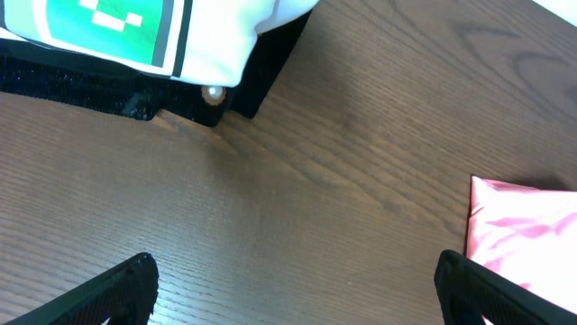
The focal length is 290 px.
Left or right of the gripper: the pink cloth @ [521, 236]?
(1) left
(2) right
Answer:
(2) right
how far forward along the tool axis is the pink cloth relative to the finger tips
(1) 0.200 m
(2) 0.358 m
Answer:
(1) 0.200 m
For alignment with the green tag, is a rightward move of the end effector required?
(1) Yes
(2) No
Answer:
(2) No
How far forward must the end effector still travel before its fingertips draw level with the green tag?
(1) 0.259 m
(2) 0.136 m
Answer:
(2) 0.136 m
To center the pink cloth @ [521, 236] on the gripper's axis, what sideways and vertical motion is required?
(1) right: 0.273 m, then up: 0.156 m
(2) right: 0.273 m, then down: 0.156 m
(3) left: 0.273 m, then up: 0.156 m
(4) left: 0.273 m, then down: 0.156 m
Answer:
(2) right: 0.273 m, then down: 0.156 m
